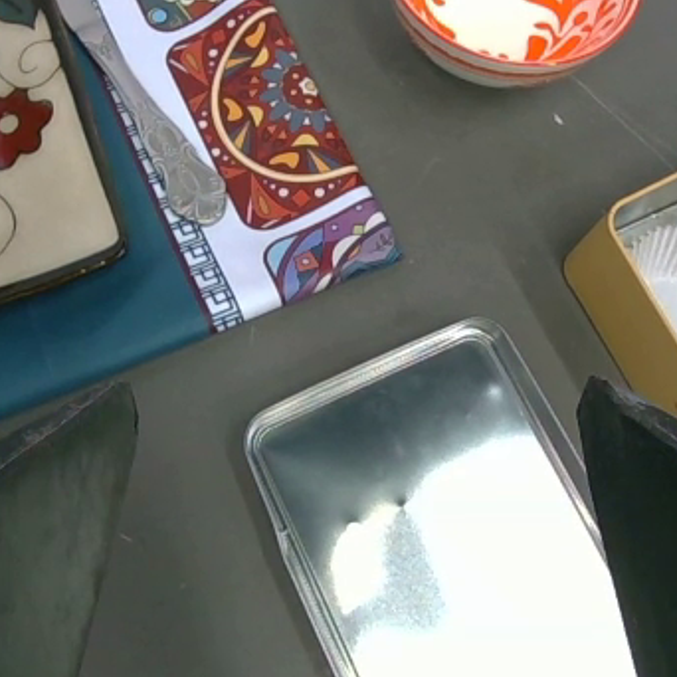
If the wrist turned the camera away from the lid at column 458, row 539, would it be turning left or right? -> Left.
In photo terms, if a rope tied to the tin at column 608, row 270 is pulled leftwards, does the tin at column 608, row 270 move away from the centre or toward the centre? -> Toward the centre.
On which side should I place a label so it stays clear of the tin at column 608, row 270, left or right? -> Left.
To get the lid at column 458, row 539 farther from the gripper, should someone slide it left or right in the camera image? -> Right.
